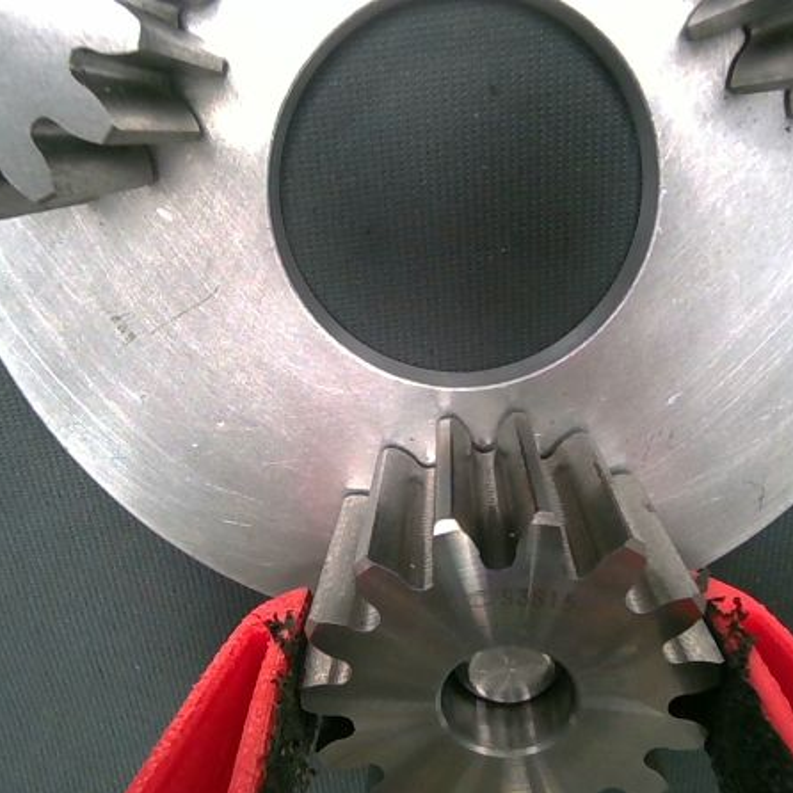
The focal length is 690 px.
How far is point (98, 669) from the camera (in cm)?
12.6
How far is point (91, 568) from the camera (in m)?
0.117
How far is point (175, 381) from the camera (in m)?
0.096
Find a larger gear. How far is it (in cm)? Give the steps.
Location: (507, 685)
Opposite edges: (317, 591), (715, 673)
Apparent size = √((715 - 317)² + (673 - 591)²) = 406 px
True size ≈ 4.7 cm
Depth = focal length · true size / apparent size = 690 · 4.7 / 406 = 8.0 cm
